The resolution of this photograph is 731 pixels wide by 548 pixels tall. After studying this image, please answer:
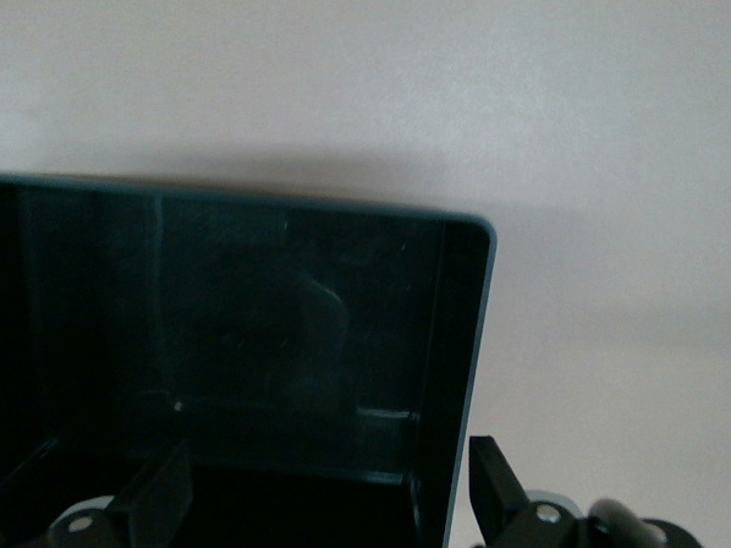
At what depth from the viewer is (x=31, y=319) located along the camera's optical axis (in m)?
0.338

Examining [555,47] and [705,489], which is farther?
[705,489]

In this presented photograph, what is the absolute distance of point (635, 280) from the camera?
1.081 ft

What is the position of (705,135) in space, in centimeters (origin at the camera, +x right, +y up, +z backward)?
(21.9, 8.9, -30.3)

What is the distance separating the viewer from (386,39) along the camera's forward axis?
0.296 metres

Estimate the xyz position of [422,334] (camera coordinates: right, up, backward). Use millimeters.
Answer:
(40, -43, -337)

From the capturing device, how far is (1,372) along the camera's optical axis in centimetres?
31.4

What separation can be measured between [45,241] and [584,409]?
1.346 ft

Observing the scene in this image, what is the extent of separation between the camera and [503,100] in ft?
0.992

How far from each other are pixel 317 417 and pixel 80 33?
30.7 cm

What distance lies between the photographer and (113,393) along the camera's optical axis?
35.6cm

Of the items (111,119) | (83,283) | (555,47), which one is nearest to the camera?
(555,47)

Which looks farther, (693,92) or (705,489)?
(705,489)

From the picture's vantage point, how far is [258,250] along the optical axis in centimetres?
32.5

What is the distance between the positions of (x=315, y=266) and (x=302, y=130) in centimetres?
9.1

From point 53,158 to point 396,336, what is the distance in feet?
0.883

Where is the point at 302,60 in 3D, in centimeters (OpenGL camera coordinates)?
(-4.0, 13.6, -30.0)

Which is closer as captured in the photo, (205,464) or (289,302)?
(289,302)

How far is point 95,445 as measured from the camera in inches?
14.30

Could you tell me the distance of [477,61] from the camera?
0.297m

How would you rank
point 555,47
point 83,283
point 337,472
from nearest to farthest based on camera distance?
1. point 555,47
2. point 83,283
3. point 337,472

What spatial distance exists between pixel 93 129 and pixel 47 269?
10.6 cm

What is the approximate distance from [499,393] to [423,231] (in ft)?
0.451
